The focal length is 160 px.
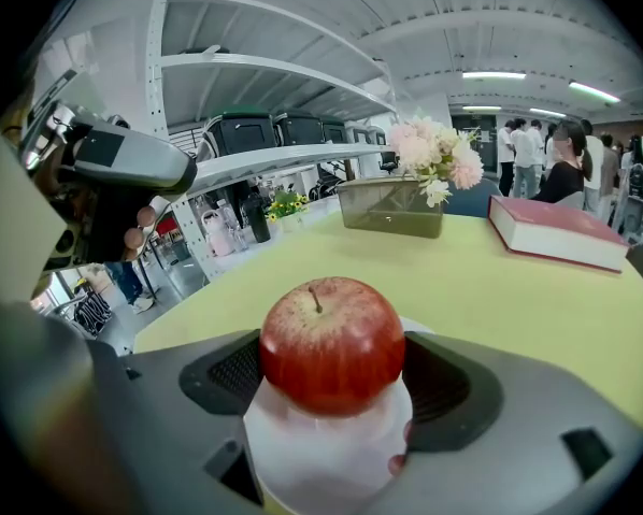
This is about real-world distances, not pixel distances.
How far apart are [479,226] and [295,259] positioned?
372 millimetres

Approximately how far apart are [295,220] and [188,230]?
0.456 meters

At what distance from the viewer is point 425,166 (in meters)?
0.167

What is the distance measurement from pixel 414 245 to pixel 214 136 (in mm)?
714

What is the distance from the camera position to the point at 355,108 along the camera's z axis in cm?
111.2

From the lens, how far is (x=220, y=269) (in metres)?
0.530

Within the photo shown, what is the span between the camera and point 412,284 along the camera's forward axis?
0.573 ft

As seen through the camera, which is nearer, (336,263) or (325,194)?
(336,263)

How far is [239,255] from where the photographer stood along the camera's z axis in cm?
65.9

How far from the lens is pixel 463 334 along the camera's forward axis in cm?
10.5

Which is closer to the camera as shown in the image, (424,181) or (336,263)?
(424,181)

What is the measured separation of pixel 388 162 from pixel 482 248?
5554 millimetres

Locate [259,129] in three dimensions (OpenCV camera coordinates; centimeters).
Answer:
(-26.5, -53.0, 55.2)

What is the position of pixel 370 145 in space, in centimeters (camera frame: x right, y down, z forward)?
(34.5, -81.1, 100.2)

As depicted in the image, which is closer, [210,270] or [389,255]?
[389,255]

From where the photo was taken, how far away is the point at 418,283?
0.173 metres

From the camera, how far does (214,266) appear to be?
0.499 m

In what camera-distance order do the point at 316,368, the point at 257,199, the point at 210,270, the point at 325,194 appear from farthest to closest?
the point at 325,194, the point at 257,199, the point at 210,270, the point at 316,368

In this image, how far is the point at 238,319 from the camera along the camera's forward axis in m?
0.190

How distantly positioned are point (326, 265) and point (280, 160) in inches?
22.92

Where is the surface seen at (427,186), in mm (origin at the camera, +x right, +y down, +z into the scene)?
(139, -94, 179)

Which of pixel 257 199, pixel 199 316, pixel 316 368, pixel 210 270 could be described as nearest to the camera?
pixel 316 368

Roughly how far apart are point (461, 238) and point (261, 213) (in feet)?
2.259
